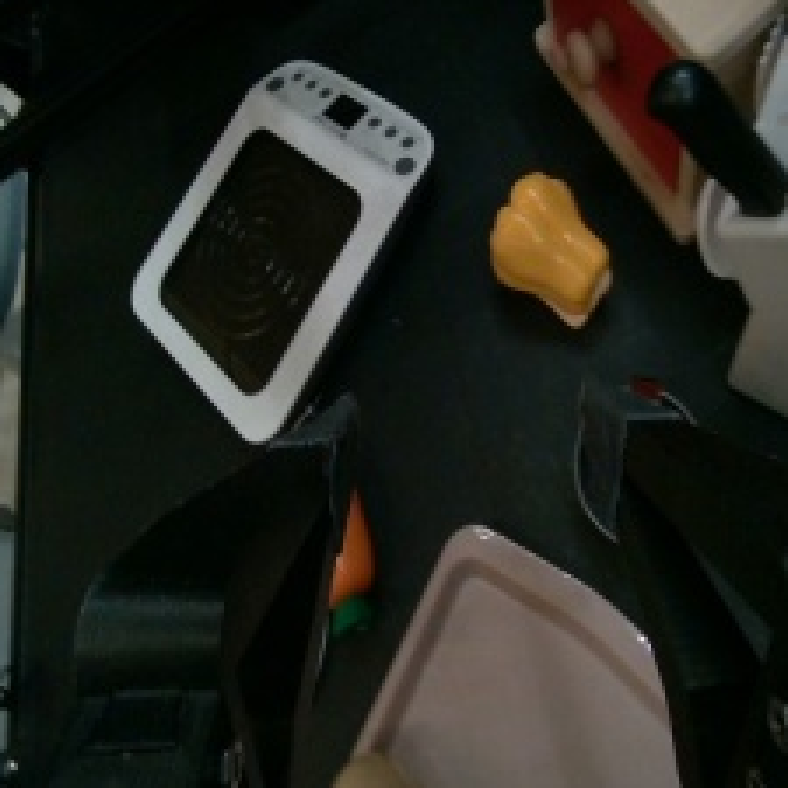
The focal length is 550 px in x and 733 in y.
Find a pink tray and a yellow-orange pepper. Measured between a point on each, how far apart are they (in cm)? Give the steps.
Pink tray: pixel (520, 656), depth ≈ 26.7 cm
Yellow-orange pepper: pixel (544, 246), depth ≈ 28.0 cm
Offset across the image ≈ 15.2 cm
Depth offset = 28.0 − 26.7 = 1.3 cm
Total distance = √(offset across the image² + depth offset²) = √(15.2² + 1.3²) = 15.3 cm
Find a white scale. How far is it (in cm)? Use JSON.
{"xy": [285, 236], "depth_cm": 34.7}
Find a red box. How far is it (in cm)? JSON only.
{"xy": [712, 26], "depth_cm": 20.6}
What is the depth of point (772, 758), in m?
0.077
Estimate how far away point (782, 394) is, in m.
0.246
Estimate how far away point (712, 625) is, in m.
0.107
